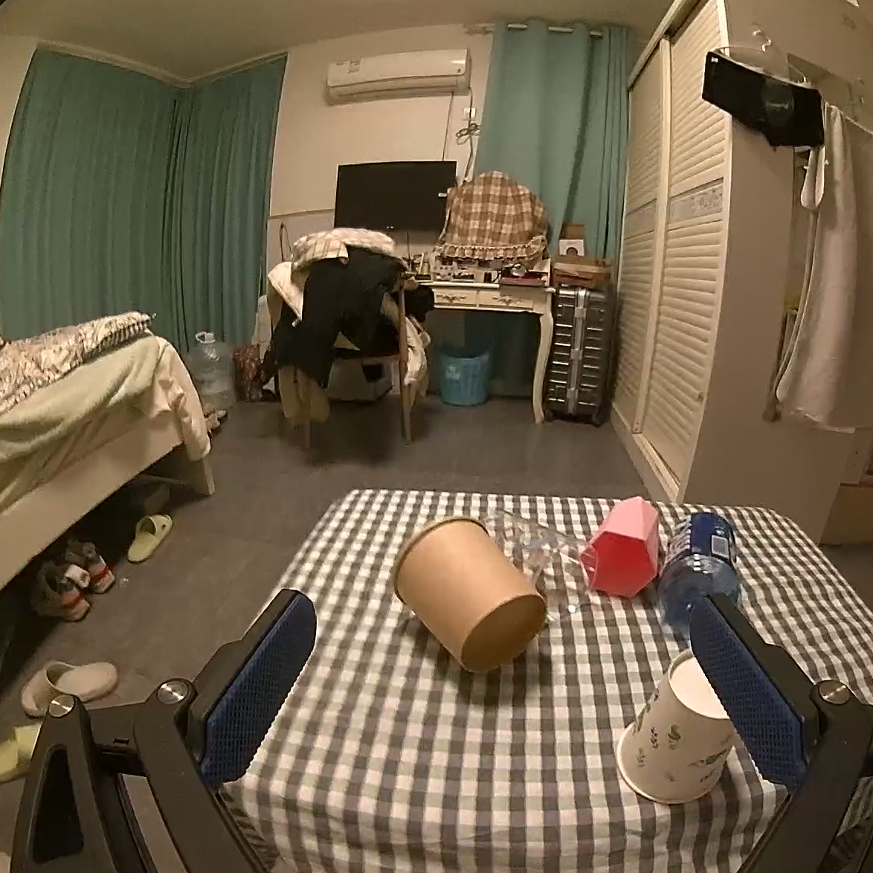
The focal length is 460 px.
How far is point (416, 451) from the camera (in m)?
1.981
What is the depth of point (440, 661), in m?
0.315
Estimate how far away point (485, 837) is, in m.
0.191
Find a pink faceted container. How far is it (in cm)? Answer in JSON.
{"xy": [624, 555], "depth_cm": 38.1}
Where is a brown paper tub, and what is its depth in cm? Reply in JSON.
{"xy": [471, 596], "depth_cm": 28.6}
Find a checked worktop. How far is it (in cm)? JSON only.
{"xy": [445, 738], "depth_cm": 25.3}
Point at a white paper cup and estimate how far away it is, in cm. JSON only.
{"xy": [676, 738], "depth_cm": 19.3}
